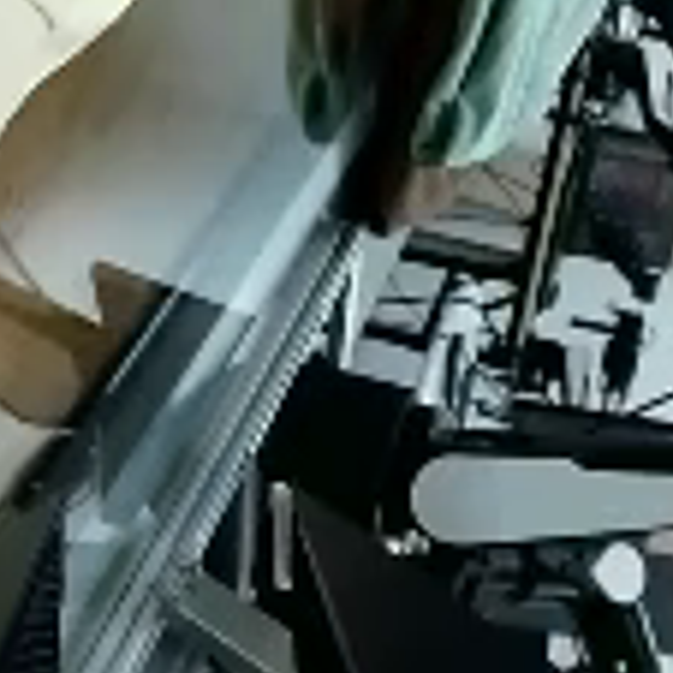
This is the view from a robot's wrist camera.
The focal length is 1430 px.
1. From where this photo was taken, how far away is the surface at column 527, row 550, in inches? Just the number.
34.0
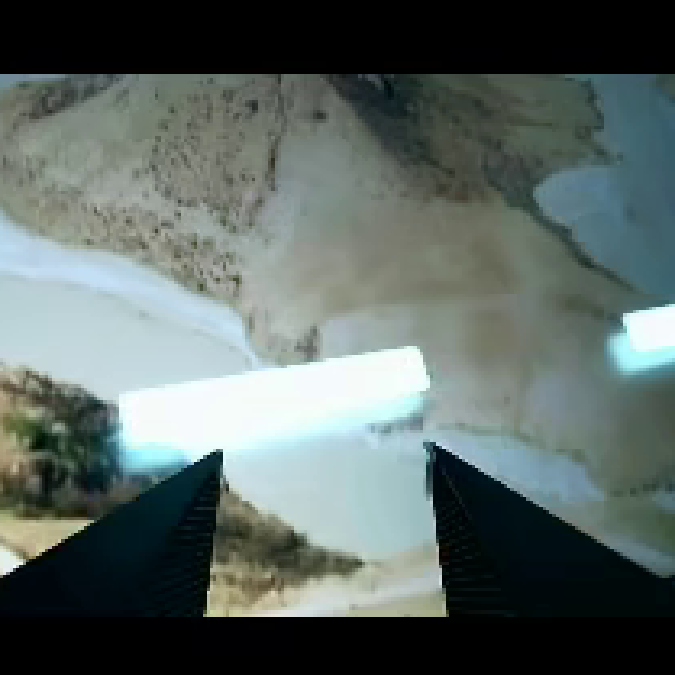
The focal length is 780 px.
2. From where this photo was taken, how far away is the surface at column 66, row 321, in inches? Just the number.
17.5
